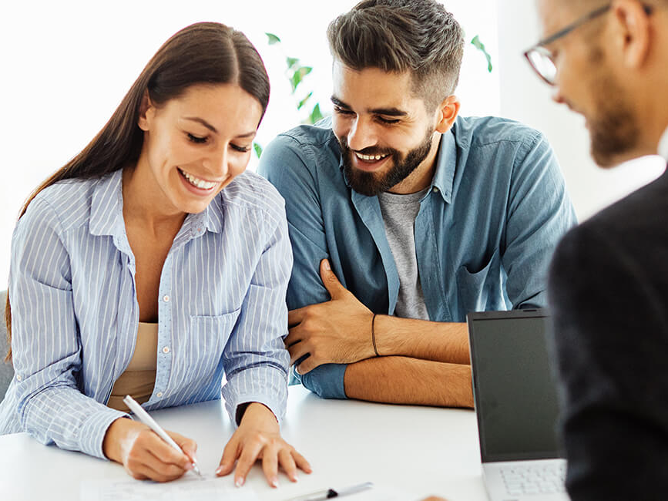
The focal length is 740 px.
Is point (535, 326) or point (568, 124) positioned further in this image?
point (568, 124)

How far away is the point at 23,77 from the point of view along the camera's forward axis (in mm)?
2715

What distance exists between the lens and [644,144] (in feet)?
2.23

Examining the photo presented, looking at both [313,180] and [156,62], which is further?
[313,180]

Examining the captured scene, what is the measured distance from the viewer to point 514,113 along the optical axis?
328 centimetres

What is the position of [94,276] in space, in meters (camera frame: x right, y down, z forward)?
(-0.45, 0.05, 1.36)

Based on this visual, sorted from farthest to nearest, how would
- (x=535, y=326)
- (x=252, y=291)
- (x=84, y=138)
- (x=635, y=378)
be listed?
(x=84, y=138) > (x=252, y=291) > (x=535, y=326) > (x=635, y=378)

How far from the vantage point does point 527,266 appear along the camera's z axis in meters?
1.64

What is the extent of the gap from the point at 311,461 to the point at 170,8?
2.22 metres

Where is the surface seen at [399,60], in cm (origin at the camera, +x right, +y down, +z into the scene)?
(14, -41, 160)

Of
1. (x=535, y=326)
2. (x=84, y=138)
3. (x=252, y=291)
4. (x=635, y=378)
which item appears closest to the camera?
(x=635, y=378)

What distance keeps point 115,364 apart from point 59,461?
228mm

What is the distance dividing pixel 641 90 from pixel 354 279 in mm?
1107

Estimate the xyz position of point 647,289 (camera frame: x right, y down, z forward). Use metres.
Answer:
(0.22, 0.03, 0.53)

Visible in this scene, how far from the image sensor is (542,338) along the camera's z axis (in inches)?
48.6

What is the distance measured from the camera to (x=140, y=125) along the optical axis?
1.41m

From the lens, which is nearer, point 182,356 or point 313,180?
point 182,356

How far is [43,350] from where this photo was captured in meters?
1.31

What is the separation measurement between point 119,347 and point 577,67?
3.31 ft

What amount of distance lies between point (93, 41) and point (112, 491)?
7.01 feet

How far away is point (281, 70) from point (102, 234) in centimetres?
198

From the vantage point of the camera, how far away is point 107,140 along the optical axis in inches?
56.9

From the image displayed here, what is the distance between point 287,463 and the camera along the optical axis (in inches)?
46.1
